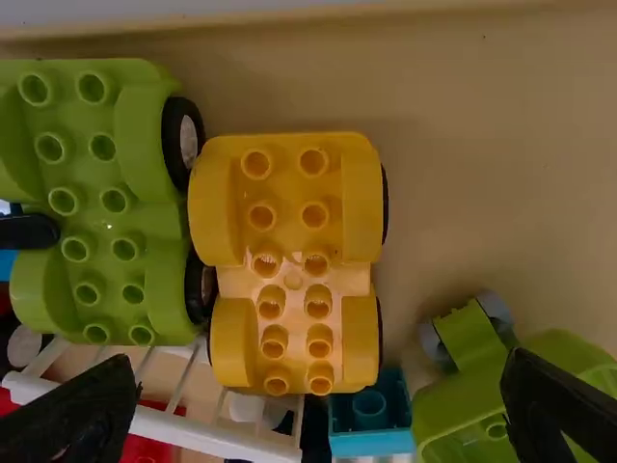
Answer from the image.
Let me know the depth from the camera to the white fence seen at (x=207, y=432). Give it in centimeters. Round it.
12
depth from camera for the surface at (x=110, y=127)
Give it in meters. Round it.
0.11
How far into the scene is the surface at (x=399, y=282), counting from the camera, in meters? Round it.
0.15
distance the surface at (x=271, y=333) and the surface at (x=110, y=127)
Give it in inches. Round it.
3
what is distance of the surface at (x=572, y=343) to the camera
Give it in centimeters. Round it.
12
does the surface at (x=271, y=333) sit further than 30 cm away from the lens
No
